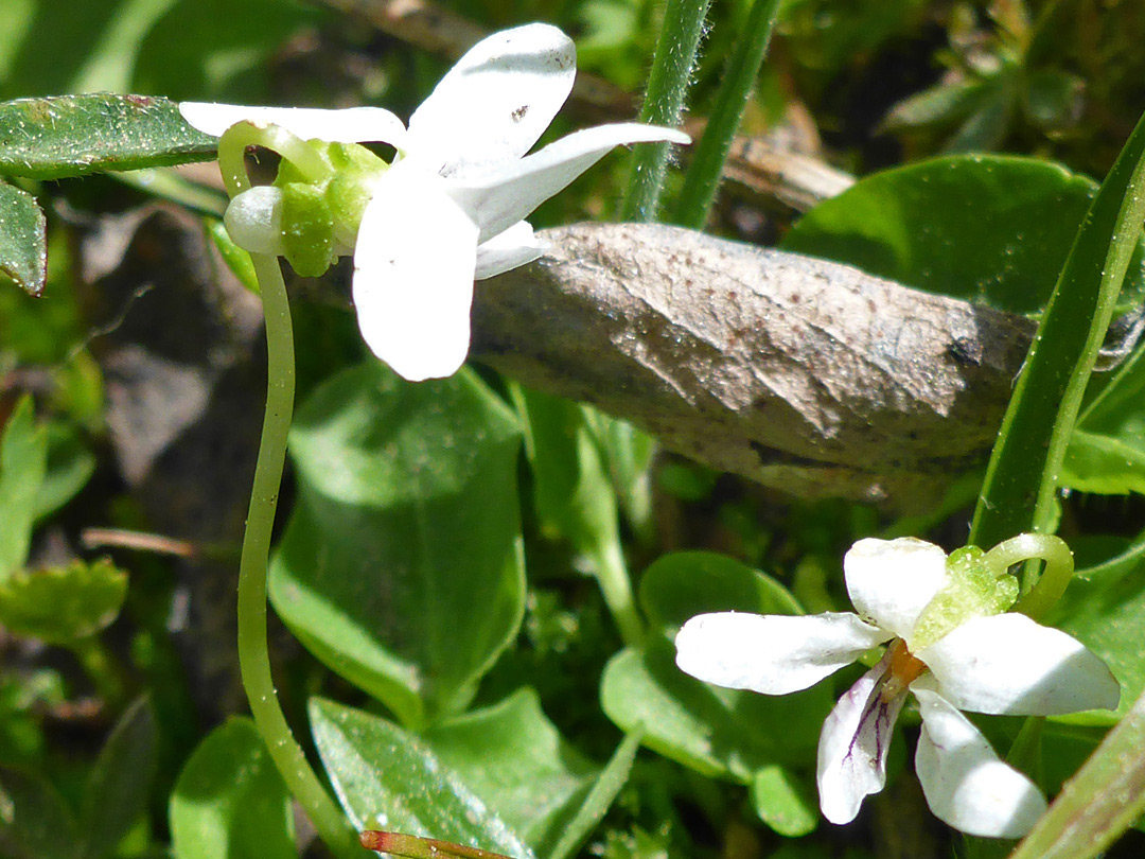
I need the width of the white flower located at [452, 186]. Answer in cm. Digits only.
1.5
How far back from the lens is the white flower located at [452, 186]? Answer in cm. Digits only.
6.4
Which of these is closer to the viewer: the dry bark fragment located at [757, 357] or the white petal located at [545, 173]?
white petal
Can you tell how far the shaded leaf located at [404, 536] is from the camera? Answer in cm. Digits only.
9.3
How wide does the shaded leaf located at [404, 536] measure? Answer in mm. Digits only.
13
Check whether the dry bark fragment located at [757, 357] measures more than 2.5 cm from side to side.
Nope
